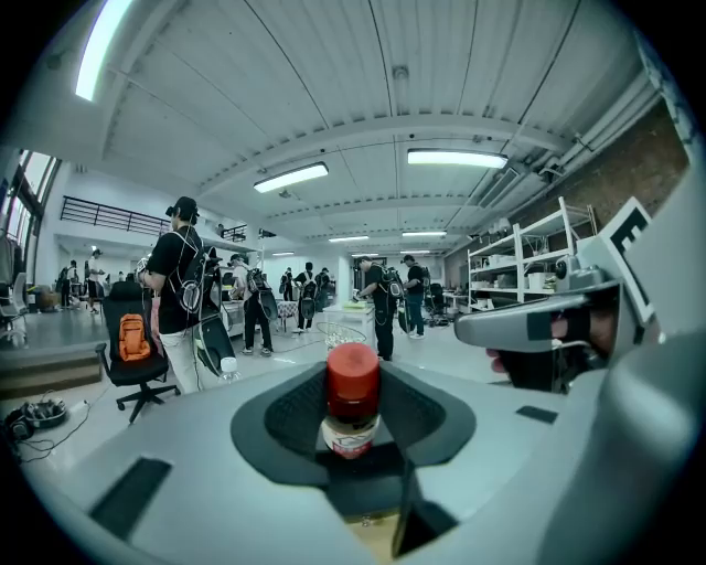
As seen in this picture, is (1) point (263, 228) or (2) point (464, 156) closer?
(2) point (464, 156)

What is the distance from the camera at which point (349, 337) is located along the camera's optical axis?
1.862 m

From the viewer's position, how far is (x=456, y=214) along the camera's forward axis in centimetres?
364.1

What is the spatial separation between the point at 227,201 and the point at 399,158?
339.2 cm

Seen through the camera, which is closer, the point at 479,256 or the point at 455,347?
the point at 455,347

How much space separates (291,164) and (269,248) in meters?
3.257

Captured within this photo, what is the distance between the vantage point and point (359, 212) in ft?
12.613

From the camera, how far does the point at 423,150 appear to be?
1455 millimetres

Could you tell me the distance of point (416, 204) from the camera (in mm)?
3095

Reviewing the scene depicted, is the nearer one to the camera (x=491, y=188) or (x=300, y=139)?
(x=300, y=139)

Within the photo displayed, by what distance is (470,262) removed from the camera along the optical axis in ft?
12.544

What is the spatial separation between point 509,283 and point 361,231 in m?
3.817

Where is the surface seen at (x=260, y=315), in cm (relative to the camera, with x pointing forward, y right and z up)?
(229.3, -139.4, -46.8)

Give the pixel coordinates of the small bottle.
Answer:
(352, 411)

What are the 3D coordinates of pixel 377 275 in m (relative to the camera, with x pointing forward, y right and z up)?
(2.060, 0.299, 0.107)

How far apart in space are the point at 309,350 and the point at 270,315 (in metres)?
0.872

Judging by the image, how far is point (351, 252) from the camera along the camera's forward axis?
4.948 metres

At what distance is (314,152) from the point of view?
6.157 ft
